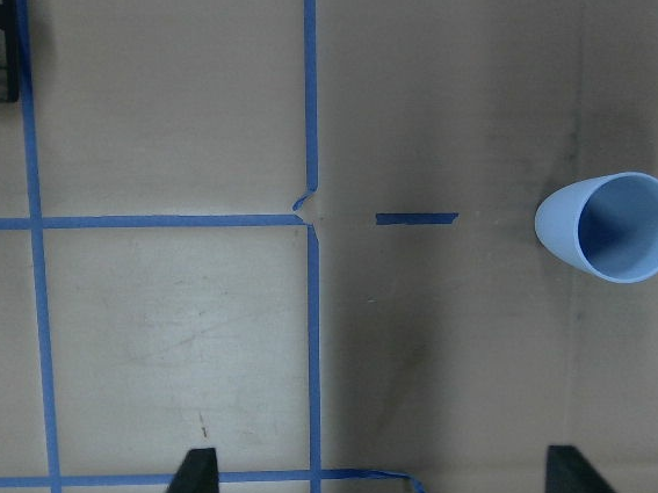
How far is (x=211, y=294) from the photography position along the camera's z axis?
48.3 centimetres

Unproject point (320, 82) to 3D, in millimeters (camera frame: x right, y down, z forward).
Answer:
(-7, -141, 465)

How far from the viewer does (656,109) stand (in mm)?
470

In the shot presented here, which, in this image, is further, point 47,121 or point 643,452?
point 643,452

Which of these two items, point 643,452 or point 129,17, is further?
point 643,452

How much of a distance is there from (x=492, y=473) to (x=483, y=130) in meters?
0.321

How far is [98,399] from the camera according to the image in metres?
0.492

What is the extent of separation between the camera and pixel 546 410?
0.497 meters

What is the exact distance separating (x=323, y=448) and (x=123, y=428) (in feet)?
0.605

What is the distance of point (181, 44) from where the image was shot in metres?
0.461

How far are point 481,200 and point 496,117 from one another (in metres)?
0.073

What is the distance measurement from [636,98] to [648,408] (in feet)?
0.950

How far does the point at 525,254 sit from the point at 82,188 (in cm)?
39.5

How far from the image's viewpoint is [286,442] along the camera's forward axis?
49.8 centimetres

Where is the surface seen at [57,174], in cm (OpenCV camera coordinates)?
(-23.4, -6.2, 47.1)

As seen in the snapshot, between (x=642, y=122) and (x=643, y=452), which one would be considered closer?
(x=642, y=122)

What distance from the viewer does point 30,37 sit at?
45.9cm

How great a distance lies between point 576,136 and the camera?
0.472 m

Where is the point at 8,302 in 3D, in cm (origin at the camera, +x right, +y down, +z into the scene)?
(-28.3, 4.9, 48.2)

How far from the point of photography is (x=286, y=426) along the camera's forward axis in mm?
496

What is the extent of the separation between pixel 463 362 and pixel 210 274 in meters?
0.244
